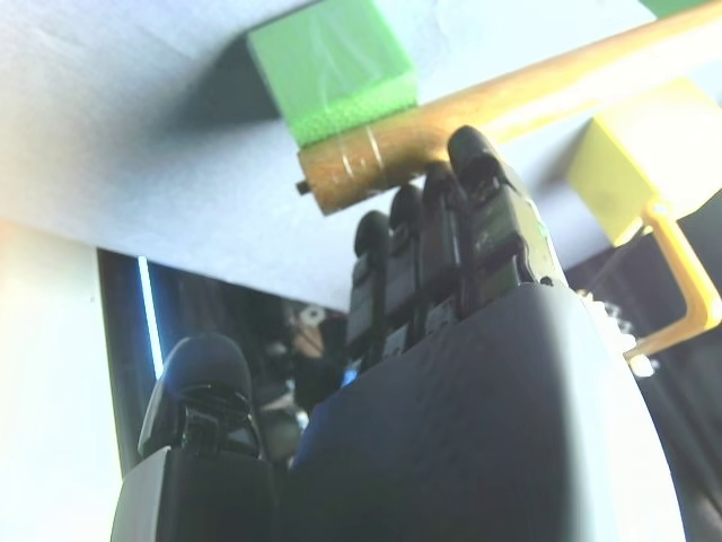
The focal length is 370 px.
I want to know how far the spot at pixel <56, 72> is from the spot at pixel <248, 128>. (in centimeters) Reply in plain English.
The distance of the spot at pixel <56, 72> from the spot at pixel <248, 128> is about 8.9 centimetres.
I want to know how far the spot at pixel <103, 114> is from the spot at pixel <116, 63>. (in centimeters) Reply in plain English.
The distance of the spot at pixel <103, 114> from the spot at pixel <116, 63> is about 2.8 centimetres.
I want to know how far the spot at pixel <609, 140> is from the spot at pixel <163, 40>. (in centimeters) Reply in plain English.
The distance of the spot at pixel <609, 140> from the spot at pixel <163, 40> is about 38.9 centimetres.
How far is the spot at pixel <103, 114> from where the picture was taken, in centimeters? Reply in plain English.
The spot at pixel <103, 114> lies at roughly 17.9 centimetres from the camera.
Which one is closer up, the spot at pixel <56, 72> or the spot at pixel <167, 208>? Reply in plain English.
Between the spot at pixel <56, 72> and the spot at pixel <167, 208>, the one that comes first in depth is the spot at pixel <56, 72>.
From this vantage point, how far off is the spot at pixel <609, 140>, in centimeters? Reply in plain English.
The depth at the spot at pixel <609, 140> is 37.3 centimetres.
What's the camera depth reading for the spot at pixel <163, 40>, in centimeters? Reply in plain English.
In this image, the depth of the spot at pixel <163, 40> is roughly 16.3 centimetres.
